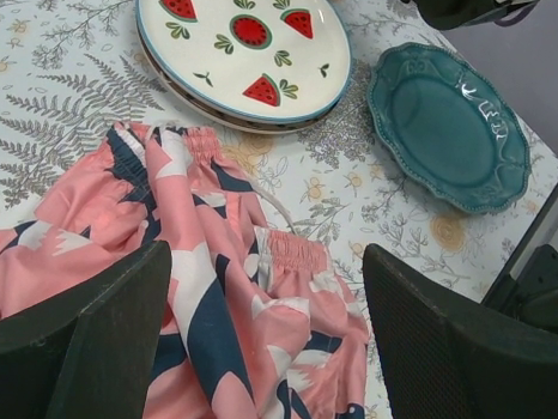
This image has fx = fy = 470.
Tell me the distance from the viewpoint to the point at (243, 223). (in inches)
Approximately 12.6 inches.
Is distance camera to the point at (259, 381) smaller than 4.4 inches? Write 1 for yes and 0 for no.
0
Which one's further back, the point at (296, 29) or the point at (53, 43)?
The point at (296, 29).
Quick one: depth of the point at (53, 371) (inches)?
Approximately 2.8 inches.
